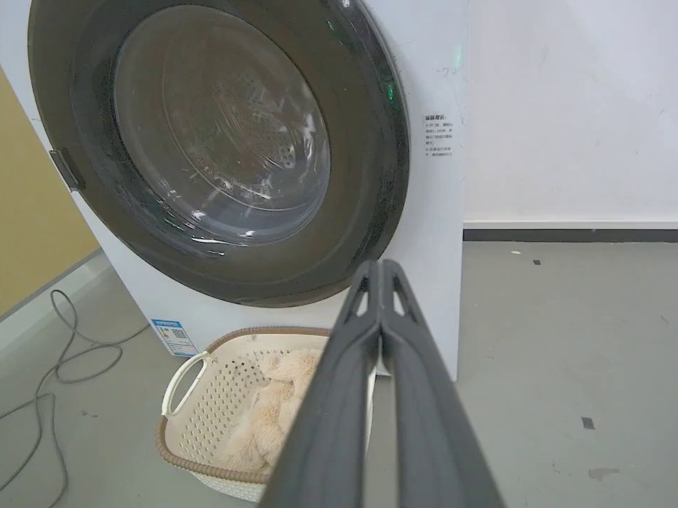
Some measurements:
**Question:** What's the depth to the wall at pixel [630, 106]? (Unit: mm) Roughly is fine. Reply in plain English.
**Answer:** Its depth is about 698 mm.

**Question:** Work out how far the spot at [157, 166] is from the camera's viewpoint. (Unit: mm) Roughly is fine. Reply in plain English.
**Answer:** Estimated at 541 mm.

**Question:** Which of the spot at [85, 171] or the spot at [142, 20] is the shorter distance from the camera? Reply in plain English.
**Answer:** The spot at [142, 20] is closest.

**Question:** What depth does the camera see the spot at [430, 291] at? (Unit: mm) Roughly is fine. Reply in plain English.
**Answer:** I'd say 499 mm.

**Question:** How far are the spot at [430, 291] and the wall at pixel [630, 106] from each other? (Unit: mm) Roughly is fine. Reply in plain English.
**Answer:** Roughly 685 mm in a straight line.

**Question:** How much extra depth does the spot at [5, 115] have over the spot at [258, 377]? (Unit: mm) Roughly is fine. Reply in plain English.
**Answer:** By about 266 mm.

